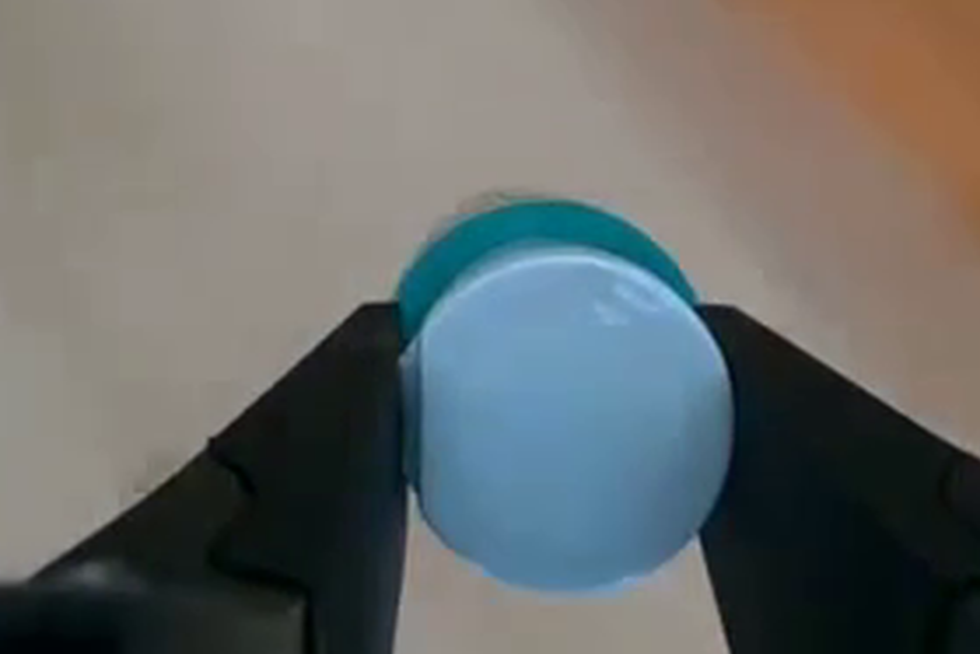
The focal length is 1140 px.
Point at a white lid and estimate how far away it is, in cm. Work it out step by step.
Pixel: (568, 368)
Endpoints: (568, 250), (568, 592)
Size in pixels = 592 − 250 = 342 px
Actual size ≈ 2.7 cm
Distance from the camera = focal length × actual size ÷ size in pixels = 1140 × 2.7 ÷ 342 = 9.0 cm
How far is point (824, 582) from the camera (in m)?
0.073
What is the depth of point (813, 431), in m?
0.078
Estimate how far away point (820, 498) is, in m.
0.073
